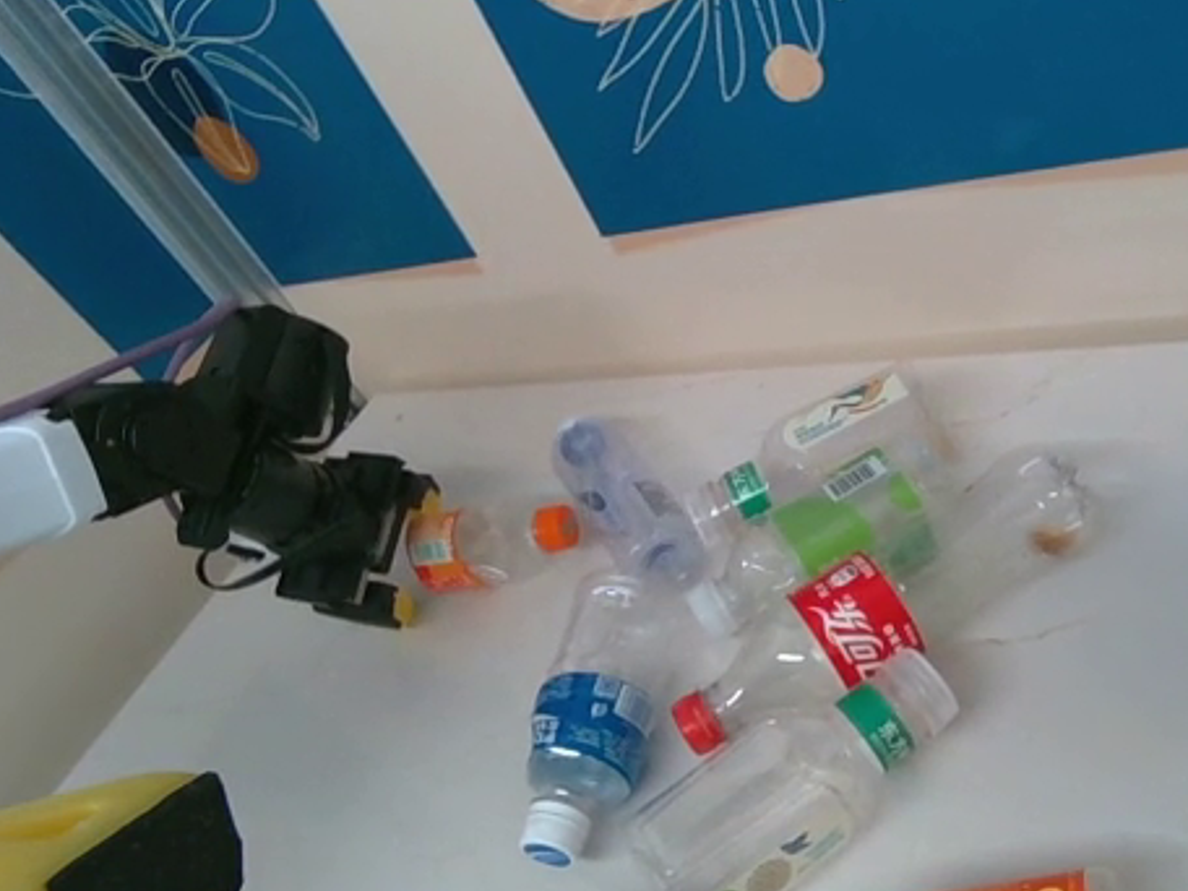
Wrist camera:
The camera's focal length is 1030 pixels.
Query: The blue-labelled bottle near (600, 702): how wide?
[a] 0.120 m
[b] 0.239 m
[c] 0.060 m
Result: c
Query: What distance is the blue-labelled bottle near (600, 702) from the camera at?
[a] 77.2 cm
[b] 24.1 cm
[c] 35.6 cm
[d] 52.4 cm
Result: d
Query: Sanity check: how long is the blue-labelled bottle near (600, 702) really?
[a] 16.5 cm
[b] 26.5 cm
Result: a
